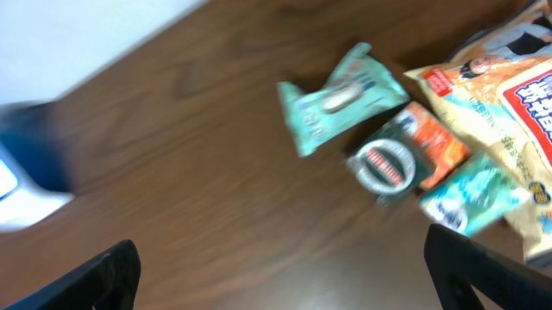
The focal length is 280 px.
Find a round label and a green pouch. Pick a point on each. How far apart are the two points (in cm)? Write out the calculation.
Round label: at (385, 172), depth ~ 28.0 cm
Green pouch: at (360, 91), depth ~ 28.5 cm
Difference in the image plane ~ 8.6 cm
Depth difference = 28.5 - 28.0 = 0.5 cm
Total distance = sqrt(difference in the image plane**2 + depth difference**2) = sqrt(8.6**2 + 0.5**2) = 8.6 cm
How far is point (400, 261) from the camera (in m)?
0.299
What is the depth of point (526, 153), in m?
0.246
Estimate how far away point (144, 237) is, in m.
0.366
